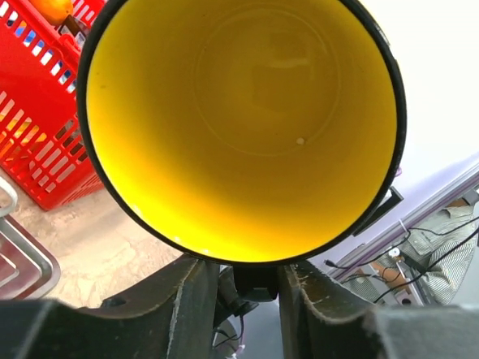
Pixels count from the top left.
Exchanging the white mug near 6,187 with the glazed yellow mug near 242,110, does the white mug near 6,187 travel toward the image's left or right side?
A: right B: left
Answer: A
For a narrow frame that holds only half the photo, left or right, which half should go in so the white mug near 6,187 is included?
A: right B: left
Answer: B
